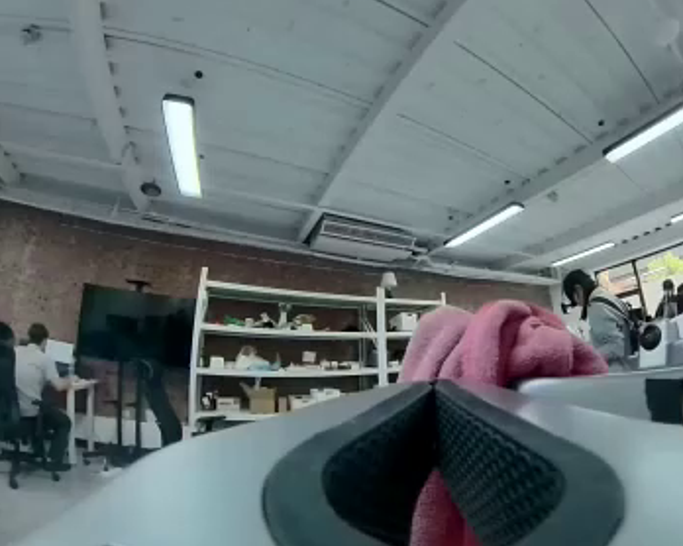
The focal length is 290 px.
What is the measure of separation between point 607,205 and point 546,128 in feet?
7.19

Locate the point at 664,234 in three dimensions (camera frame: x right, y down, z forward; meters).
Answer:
(5.988, -0.636, 3.404)

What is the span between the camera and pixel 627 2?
0.78 m

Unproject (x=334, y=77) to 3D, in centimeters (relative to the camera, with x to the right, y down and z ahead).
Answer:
(-11.9, -137.6, 190.4)

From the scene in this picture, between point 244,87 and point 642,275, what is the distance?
7.09m

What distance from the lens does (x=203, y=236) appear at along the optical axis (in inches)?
159.09

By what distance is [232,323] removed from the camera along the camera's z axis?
11.098ft

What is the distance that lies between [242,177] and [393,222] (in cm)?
197.2

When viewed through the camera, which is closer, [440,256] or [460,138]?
[460,138]

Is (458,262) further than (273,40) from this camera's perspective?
Yes

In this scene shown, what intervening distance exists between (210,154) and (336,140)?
1.30 metres

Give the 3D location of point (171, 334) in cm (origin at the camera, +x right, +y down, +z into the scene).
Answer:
(-188.6, 68.0, 326.5)

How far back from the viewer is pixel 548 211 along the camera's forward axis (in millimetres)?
3365

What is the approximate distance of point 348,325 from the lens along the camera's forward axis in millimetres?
4287

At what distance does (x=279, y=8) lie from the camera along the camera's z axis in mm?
1430

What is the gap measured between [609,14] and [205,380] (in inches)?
191.13

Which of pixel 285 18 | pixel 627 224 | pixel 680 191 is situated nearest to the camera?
pixel 285 18

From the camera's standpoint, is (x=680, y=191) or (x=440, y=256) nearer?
(x=680, y=191)

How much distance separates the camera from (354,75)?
1.87 m

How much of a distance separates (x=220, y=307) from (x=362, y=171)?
94.40 inches

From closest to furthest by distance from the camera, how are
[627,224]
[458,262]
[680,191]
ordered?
[680,191] → [627,224] → [458,262]

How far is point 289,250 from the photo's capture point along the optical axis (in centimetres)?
437.4

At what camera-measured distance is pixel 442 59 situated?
1621mm
